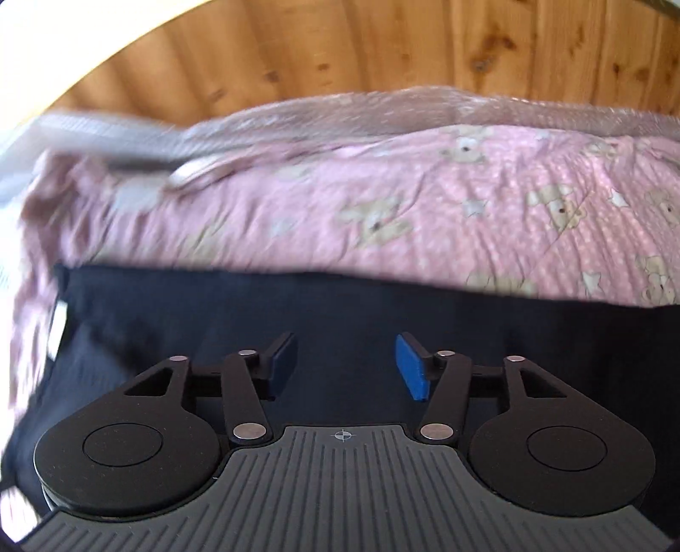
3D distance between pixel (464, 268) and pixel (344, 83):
9.5 inches.
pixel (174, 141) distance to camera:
11.6 inches.
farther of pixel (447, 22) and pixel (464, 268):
Pixel (447, 22).
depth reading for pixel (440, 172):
9.7 inches.
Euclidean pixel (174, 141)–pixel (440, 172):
11.2 inches.
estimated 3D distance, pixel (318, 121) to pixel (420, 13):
6.3 inches.
